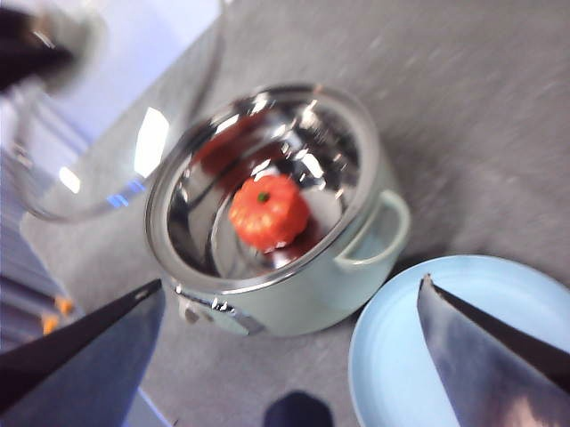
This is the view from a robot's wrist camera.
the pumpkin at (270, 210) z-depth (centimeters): 38.8
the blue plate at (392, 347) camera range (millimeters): 373
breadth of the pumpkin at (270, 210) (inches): 2.9
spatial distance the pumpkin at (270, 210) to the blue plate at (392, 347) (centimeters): 17.1
